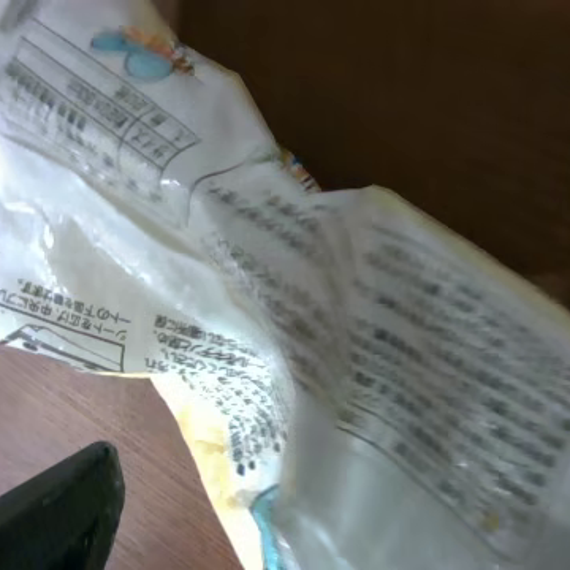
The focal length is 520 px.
Relative move from jaws to the packet at pixel 502,406? Tell me briefly.
0.9in right, 0.9in up and 0.4in back to get there.

